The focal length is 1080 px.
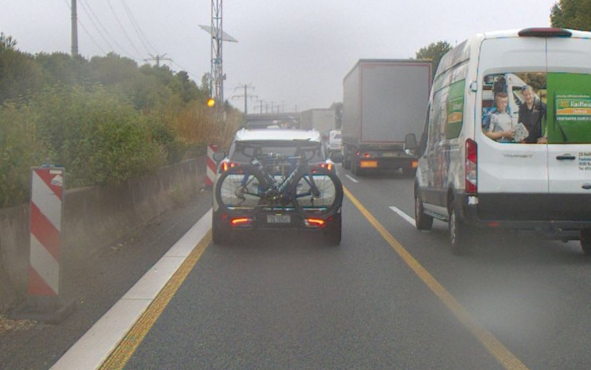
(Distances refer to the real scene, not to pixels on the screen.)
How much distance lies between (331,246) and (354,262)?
28.5 inches

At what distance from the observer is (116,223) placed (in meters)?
15.2

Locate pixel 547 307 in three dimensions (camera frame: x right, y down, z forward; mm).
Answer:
(2266, 1043, 9771)

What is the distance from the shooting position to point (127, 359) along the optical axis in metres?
7.47

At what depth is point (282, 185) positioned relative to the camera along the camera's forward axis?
14.2 m

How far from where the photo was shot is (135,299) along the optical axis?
10075 millimetres

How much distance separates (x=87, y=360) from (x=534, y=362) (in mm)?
3042

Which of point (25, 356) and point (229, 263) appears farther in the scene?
point (229, 263)

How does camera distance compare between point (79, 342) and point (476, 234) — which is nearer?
point (79, 342)

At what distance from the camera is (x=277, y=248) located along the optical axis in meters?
14.7

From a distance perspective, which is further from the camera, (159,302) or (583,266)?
(583,266)

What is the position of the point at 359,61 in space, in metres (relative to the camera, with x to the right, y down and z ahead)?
(2.19, -4.03, 36.99)

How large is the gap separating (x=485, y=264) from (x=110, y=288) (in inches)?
187

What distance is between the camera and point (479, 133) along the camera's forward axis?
42.3ft

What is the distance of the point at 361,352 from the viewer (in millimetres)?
7748

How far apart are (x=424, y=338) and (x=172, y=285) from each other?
11.5 ft

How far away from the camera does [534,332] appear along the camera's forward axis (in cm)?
854

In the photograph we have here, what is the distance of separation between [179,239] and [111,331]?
288 inches

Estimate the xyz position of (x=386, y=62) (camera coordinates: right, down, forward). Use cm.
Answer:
(314, -402, 3704)

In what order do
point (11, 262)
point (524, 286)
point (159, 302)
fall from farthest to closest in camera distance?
1. point (524, 286)
2. point (159, 302)
3. point (11, 262)

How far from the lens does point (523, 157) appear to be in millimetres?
12818

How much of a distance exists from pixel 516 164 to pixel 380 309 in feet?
13.1

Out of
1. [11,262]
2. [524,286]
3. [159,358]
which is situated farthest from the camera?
[524,286]
